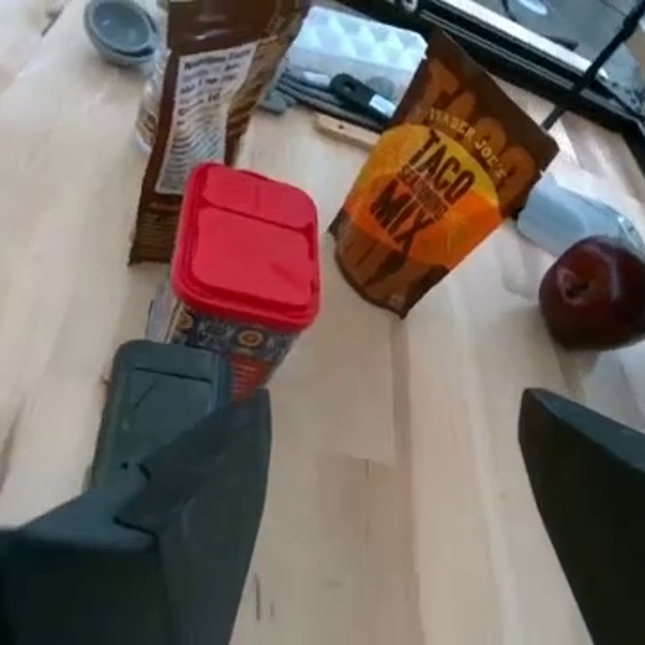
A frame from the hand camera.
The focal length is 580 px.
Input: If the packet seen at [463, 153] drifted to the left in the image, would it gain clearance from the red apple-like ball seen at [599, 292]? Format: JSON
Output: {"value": "yes"}
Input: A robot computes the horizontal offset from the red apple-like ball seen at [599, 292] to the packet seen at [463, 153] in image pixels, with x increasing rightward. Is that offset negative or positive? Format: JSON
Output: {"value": "negative"}
